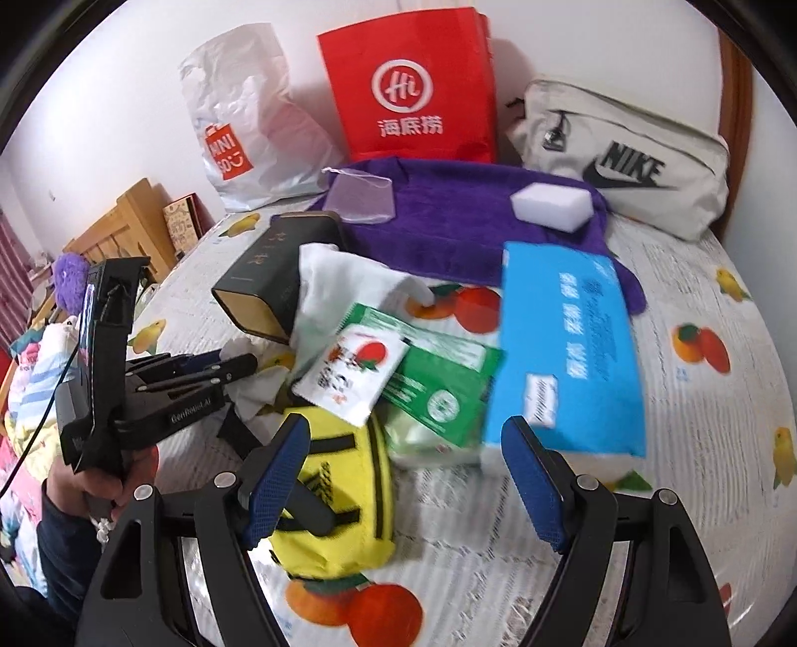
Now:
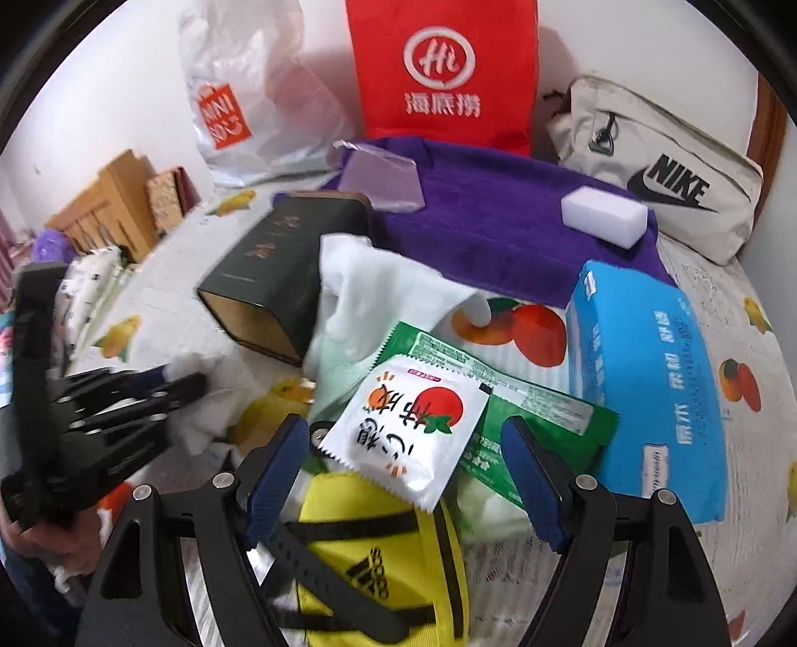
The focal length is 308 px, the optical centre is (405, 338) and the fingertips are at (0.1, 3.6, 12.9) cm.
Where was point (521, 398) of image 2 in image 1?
[432, 346]
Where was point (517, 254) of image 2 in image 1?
[456, 245]
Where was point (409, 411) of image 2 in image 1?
[352, 359]
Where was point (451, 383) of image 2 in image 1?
[381, 338]
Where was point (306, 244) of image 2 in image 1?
[289, 251]
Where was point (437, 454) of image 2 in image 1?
[368, 387]
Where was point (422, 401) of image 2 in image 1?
[360, 351]
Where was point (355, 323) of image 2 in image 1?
[321, 305]
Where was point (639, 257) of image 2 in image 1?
[587, 239]
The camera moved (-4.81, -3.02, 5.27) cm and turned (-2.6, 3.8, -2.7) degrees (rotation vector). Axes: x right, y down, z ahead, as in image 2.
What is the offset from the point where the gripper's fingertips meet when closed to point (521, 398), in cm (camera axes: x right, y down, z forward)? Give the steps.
Match in image 1: (432, 346)
Lens distortion: small
With the camera's turn undone = (432, 346) rotated by (2.6, -3.8, 2.7) degrees = (411, 333)
Parallax in x = 411 - 521 = -110 px
Pixels from centre = 411 - 405 = 6 px
Depth = (focal length * move right - pixels from centre * move ahead) / parallax = (308 * (-4.81) - 6 * 5.27) / (-110) = (-1481.48 - 31.62) / (-110) = -1513.1 / (-110) = 13.8 cm
Right of the camera ~ 5.5 cm
Down from the camera ~ 2.8 cm
From the fingertips = (right, down, depth) - fingertips = (5.5, 2.8, 13.8) - (0.1, 3.6, 12.9) = (5.4, -0.8, 0.9) cm
Between the fingers? no
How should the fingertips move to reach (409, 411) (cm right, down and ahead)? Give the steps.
Match in image 1: (352, 359)
Lens distortion: small
With the camera's turn undone = (352, 359) rotated by (2.6, -3.8, 2.7) degrees = (330, 342)
Parallax in x = 330 - 409 = -79 px
Pixels from centre = 330 - 405 = -75 px
Depth = (focal length * move right - pixels from centre * move ahead) / parallax = (308 * (-4.81) - (-75) * 5.27) / (-79) = (-1481.48 - (-395.25)) / (-79) = -1086.23 / (-79) = 13.7 cm
Right of the camera = (x - centre x) * depth / focal length = (409 - 405) * 13.7 / 308 = 0.2 cm
Down from the camera = (y - centre y) * depth / focal length = (411 - 338) * 13.7 / 308 = 3.2 cm
From the fingertips = (right, down, depth) - fingertips = (0.2, 3.2, 13.7) - (0.1, 3.6, 12.9) = (0.1, -0.4, 0.8) cm
Between the fingers? maybe
